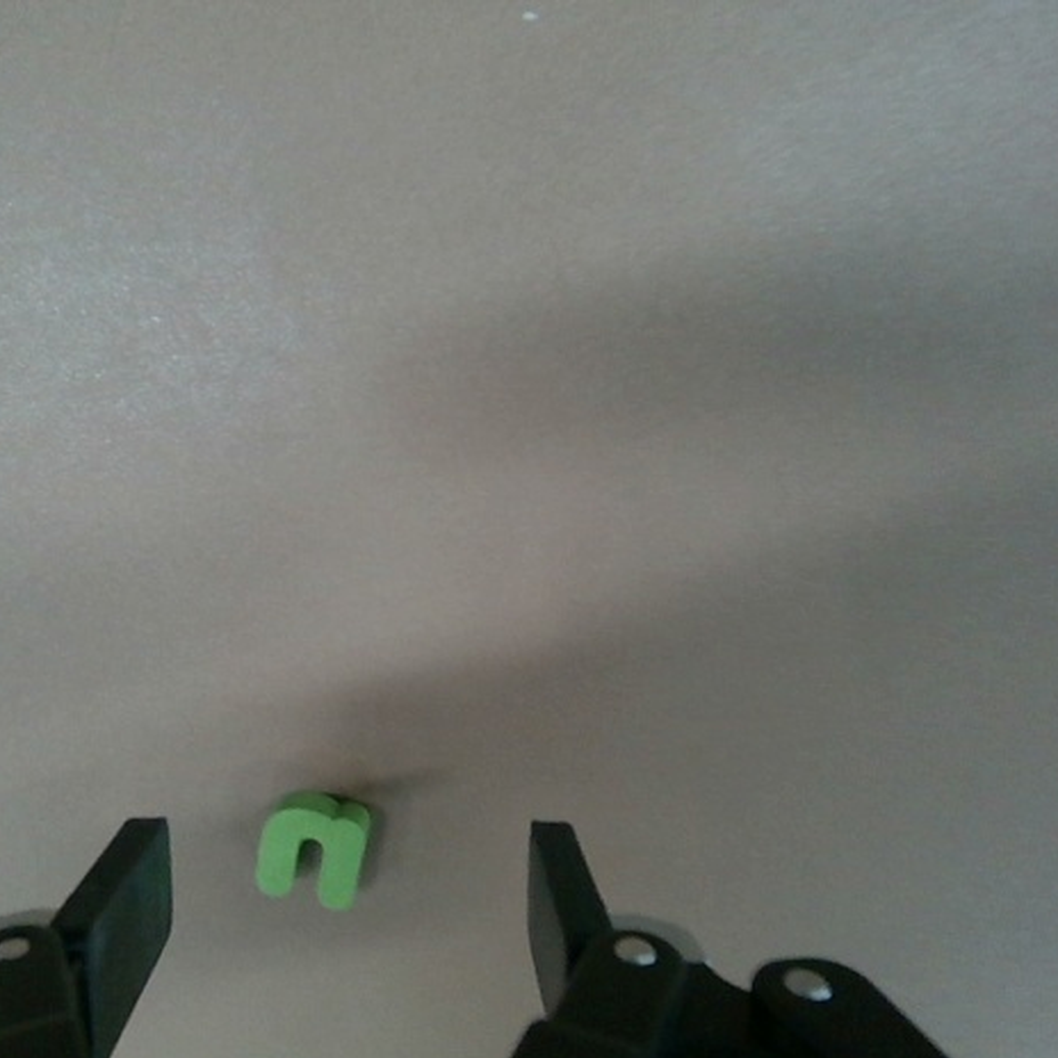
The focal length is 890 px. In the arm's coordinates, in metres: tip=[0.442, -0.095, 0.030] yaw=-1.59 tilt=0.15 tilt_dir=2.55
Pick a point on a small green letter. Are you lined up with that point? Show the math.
Small green letter: at (347, 858)
Going straight down, the gripper lands at: (371, 789)
Error right in the picture ≈ -0.005 m
Error up in the picture ≈ -0.013 m
Picture right, in the arm's axes = (cos(yaw), sin(yaw)) = (cos(-1.59), sin(-1.59)) = (-0.019, -1.000)
Picture up, in the arm's axes = (-sin(yaw), cos(yaw)) = (1.000, -0.019)
Move = error right × picture right + error up × picture up = -0.005 × (-0.019, -1.000) + (-0.013) × (1.000, -0.019) = (-0.013, 0.005) m
Goal = tip + move = (0.442, -0.095) + (-0.013, 0.005) = (0.429, -0.090) m
Distance to move = √((-0.013)² + 0.005²) = 0.014 m
Lined up (within 0.02 m)? 0.014 < 0.02, so yes
